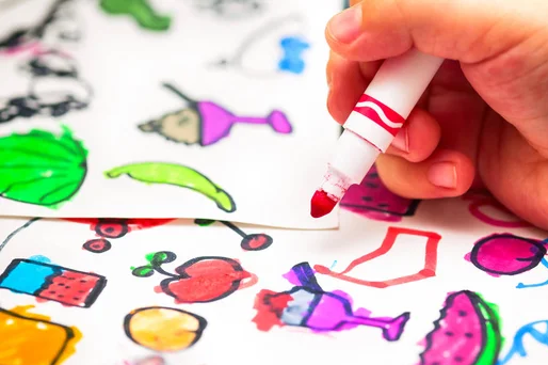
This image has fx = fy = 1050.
- the marker seen at (373, 124), width
- ~12 mm.
